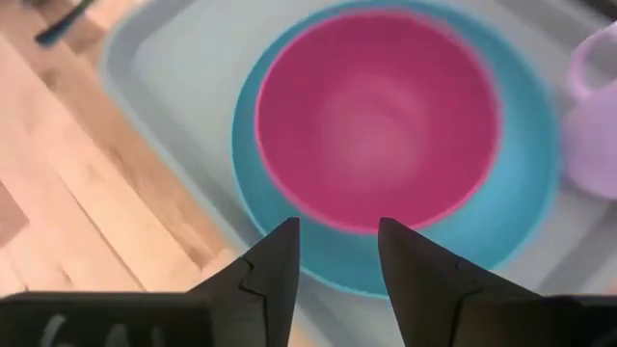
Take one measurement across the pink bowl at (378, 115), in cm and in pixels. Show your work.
Physical size: about 14.6 cm
Edge pixels: (255, 121), (498, 121)
Apparent size = 498 - 255 = 243 px
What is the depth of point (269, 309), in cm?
6.3
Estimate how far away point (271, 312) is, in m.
0.064
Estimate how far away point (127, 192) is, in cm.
28.5
